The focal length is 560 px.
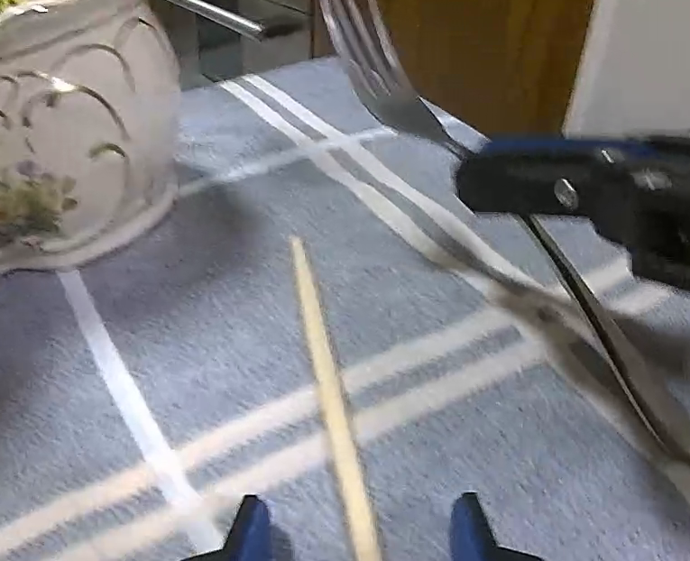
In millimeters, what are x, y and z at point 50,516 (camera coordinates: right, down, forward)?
(-77, 57, 119)

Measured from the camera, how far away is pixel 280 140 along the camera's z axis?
0.241 meters

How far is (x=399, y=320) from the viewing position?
6.60 inches

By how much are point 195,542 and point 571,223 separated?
176 mm

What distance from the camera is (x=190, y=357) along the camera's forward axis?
0.157 meters

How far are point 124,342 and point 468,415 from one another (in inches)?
4.11

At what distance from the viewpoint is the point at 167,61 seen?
176 millimetres

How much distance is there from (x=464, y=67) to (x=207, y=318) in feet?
1.293

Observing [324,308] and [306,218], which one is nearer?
[324,308]

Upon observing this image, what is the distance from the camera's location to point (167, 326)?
6.54 inches

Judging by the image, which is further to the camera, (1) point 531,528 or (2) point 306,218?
(2) point 306,218

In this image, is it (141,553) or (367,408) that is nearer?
(141,553)

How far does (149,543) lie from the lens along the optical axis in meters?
0.116

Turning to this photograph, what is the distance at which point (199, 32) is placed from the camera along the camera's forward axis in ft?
3.008

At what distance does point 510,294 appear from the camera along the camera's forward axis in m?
0.176

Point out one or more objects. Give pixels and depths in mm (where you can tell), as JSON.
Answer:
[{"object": "metal fork", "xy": [389, 74]}, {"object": "single wooden chopstick", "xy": [354, 486], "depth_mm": 129}]

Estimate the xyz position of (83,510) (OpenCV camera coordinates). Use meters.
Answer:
(-0.067, 0.056, 0.121)

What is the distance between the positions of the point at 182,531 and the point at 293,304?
0.078 meters
